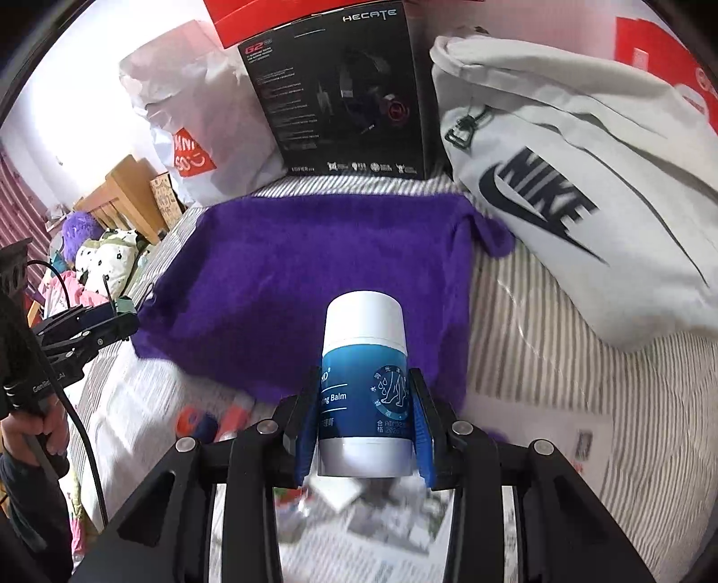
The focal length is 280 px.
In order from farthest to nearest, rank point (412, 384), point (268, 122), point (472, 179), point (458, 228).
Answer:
1. point (268, 122)
2. point (472, 179)
3. point (458, 228)
4. point (412, 384)

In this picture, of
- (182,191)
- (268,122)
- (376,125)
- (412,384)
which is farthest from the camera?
(182,191)

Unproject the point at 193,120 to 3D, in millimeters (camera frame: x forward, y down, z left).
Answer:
(235, -230, 214)

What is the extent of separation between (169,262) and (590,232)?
1.695 ft

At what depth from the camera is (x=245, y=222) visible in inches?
12.67

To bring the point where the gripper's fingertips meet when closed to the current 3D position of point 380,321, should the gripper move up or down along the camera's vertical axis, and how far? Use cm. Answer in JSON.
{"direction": "up", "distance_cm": 3.0}

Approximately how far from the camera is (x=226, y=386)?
22.1 centimetres

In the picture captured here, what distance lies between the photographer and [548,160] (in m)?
0.16

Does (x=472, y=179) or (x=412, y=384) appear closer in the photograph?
(x=412, y=384)

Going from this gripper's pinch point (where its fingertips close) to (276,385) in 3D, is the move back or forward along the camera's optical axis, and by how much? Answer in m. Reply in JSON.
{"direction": "forward", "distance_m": 0.081}

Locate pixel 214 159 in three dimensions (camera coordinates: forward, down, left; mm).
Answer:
(299, -200, 207)

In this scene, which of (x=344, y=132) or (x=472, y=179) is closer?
(x=472, y=179)

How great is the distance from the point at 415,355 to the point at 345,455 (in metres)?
0.13

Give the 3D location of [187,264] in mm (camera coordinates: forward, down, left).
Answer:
(298, -53, 228)

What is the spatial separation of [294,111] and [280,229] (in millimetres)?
162

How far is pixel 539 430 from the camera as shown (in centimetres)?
15.0

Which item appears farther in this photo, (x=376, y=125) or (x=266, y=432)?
(x=376, y=125)

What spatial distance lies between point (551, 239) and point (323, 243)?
221 mm

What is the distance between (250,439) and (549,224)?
235 mm

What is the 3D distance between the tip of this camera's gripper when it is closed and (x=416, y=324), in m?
0.10

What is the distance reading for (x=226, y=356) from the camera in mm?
234

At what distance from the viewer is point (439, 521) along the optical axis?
13.7 cm

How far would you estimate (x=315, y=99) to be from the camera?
0.853 feet

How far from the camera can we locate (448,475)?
6.1 centimetres

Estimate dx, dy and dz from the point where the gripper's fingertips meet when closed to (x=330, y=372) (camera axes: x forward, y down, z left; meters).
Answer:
(-0.031, -0.012, 0.014)

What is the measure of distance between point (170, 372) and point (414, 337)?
10.20 inches

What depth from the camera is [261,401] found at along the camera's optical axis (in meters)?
0.21
